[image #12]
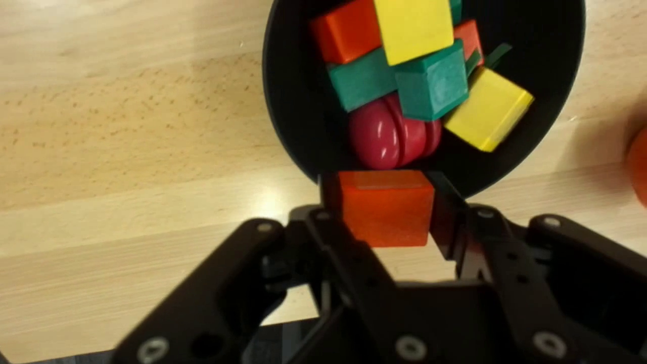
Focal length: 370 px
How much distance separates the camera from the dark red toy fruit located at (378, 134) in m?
Approx. 0.228 metres.
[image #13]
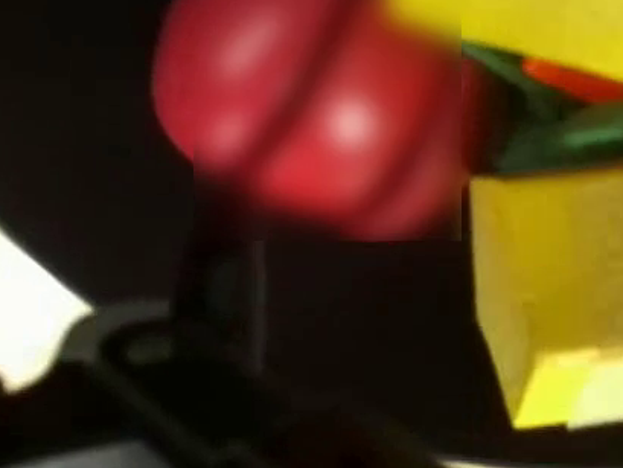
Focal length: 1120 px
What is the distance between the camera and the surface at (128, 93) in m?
Approx. 0.194 metres.
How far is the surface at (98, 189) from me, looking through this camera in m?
Approx. 0.191 metres.
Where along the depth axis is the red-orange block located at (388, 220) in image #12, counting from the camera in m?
Approx. 0.150 metres.
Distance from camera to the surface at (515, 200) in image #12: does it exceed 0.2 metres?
Yes.
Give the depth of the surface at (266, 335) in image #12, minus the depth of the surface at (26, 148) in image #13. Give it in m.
1.380 metres.
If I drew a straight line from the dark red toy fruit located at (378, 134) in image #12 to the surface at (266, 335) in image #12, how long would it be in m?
Approx. 1.524 metres.
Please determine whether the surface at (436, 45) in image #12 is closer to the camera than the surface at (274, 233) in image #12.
No.
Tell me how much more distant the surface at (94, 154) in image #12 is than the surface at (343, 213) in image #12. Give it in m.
Approx. 0.123 metres.
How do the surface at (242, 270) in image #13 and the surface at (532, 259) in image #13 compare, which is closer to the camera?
The surface at (242, 270) in image #13.
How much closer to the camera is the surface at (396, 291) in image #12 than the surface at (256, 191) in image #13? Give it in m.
0.081 metres.
